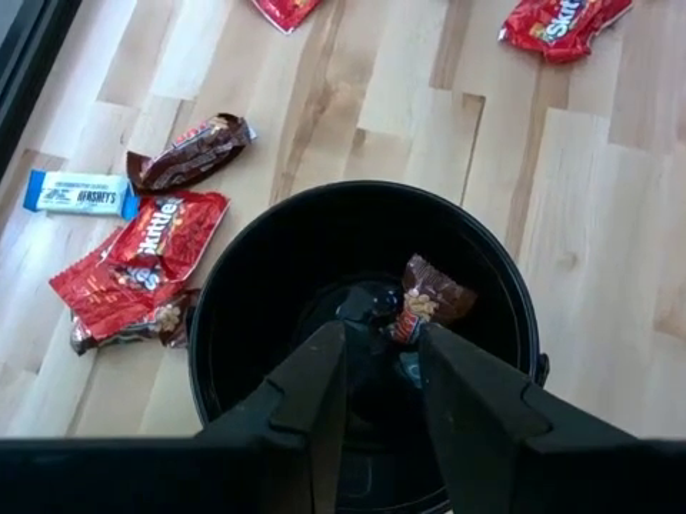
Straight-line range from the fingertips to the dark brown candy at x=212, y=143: 26.8 centimeters.
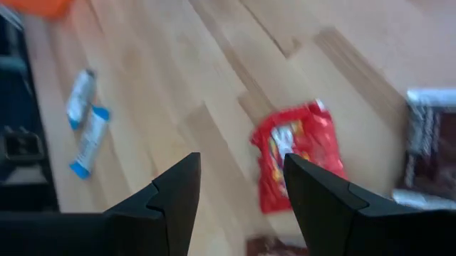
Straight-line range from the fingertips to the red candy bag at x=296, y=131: 8.2 centimeters.
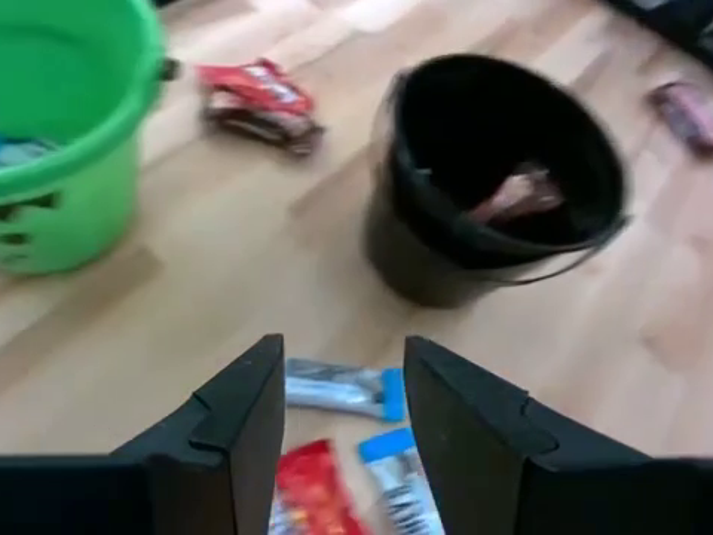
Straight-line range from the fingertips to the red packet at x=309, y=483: 19.0 centimeters.
